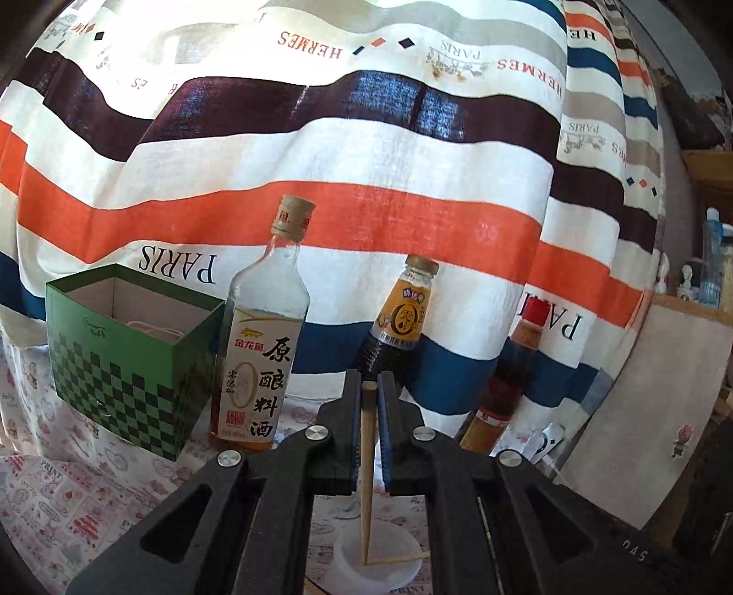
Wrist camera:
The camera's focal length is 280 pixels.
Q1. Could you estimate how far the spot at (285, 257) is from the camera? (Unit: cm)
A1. ~22.6 cm

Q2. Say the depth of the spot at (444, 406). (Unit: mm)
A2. ~257 mm

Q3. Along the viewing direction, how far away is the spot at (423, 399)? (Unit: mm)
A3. ~266 mm

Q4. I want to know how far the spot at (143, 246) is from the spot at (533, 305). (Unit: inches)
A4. ~19.4 in

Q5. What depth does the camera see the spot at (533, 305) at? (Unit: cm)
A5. ~31.5 cm

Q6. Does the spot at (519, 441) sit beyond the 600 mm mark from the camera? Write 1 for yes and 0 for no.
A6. 0

